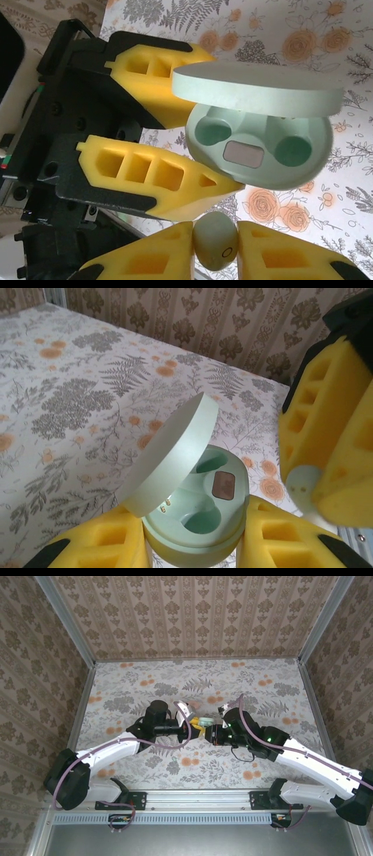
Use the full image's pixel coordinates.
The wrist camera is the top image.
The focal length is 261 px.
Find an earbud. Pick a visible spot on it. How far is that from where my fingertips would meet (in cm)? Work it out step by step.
Where the fingertips would meet: at (215, 233), depth ≈ 9.3 cm
Earbud: at (214, 240), depth ≈ 8.0 cm
Forward = object depth - fingertip depth = 8.0 - 9.3 = -1.3 cm
Right of the fingertips ≈ 0.0 cm
Down from the fingertips ≈ -0.3 cm
Distance = sqrt(forward^2 + right^2 + down^2) = sqrt((-1.3)^2 + 0.0^2 + (-0.3)^2) = 1.3 cm
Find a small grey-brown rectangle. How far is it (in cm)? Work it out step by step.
Position in the image: (238, 152)
Edge pixels: (224, 149), (262, 159)
Size in pixels = sqrt((262 - 224)^2 + (159 - 149)^2) = 39 px
Real size ≈ 1.5 cm
Distance from the camera = focal length * real size / size in pixels = 261 * 1.5 / 39 = 10.0 cm
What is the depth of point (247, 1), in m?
0.367
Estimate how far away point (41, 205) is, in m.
0.117
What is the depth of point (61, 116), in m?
0.116
